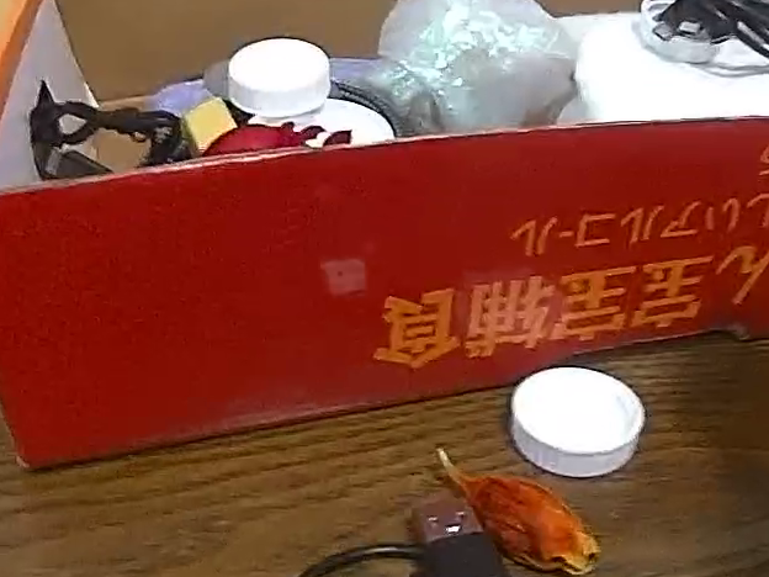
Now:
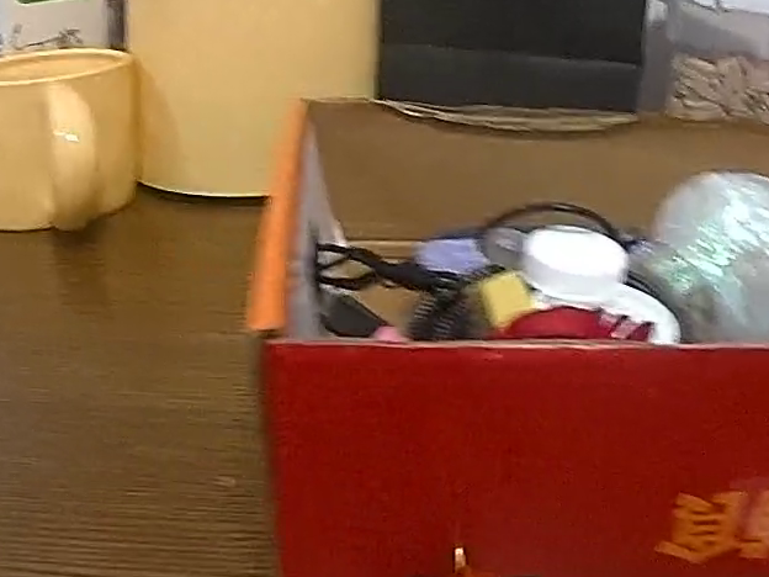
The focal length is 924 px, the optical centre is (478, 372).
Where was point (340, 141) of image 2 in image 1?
[81, 4]
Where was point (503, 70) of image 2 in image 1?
out of view
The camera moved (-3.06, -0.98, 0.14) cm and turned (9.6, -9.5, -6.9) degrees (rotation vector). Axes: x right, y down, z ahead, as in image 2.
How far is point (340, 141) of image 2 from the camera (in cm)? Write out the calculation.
Match in image 1: (81, 4)
Lens distortion: too large to triangulate
Estimated depth: about 37.0 cm
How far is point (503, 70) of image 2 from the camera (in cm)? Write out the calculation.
Match in image 1: out of view, so can't triangulate
Estimated depth: about 56.9 cm
